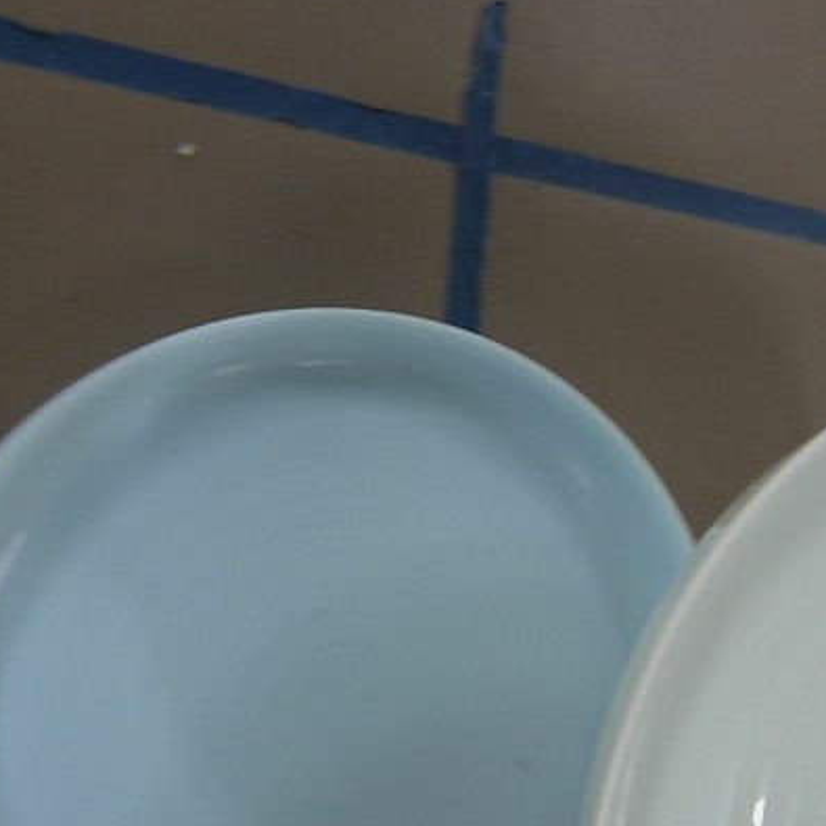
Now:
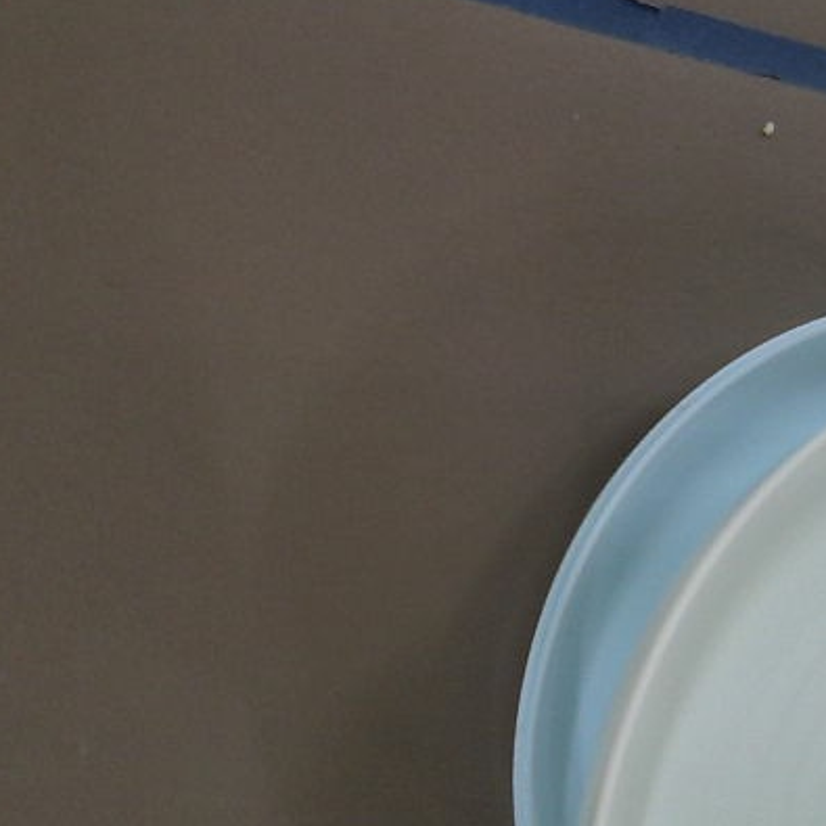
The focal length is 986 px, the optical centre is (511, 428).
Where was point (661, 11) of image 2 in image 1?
[57, 37]
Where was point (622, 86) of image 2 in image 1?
[12, 109]
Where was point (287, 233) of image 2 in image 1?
out of view
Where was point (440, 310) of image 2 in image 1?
out of view
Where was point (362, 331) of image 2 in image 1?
out of view
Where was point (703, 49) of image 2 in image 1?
[107, 74]
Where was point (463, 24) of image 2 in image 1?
out of view
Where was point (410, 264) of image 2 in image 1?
out of view
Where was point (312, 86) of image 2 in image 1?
out of view
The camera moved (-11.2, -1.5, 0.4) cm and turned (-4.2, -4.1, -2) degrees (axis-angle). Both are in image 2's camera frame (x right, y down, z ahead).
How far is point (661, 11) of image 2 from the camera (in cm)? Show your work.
Match in image 1: (57, 37)
Lens distortion: small
With the camera's turn undone = (57, 37) rotated by (4.2, 4.1, 2) degrees = (142, -51)
Disparity in x = 142 - 661 = -519 px
Pixels from centre = 142 - 511 = -369 px
Depth = (focal length * move right - pixels from centre * move ahead) / disparity = (986 * (-11.2) - (-369) * 0.4) / (-519) = (-11043.2 - (-147.6)) / (-519) = -10895.6 / (-519) = 21.0 cm
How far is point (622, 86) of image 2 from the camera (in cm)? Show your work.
Match in image 1: (12, 109)
Lens distortion: small
With the camera's turn undone = (12, 109) rotated by (4.2, 4.1, 2) degrees = (98, 23)
Disparity in x = 98 - 622 = -524 px
Pixels from centre = 98 - 511 = -413 px
Depth = (focal length * move right - pixels from centre * move ahead) / disparity = (986 * (-11.2) - (-413) * 0.4) / (-524) = (-11043.2 - (-165.2)) / (-524) = -10878 / (-524) = 20.8 cm
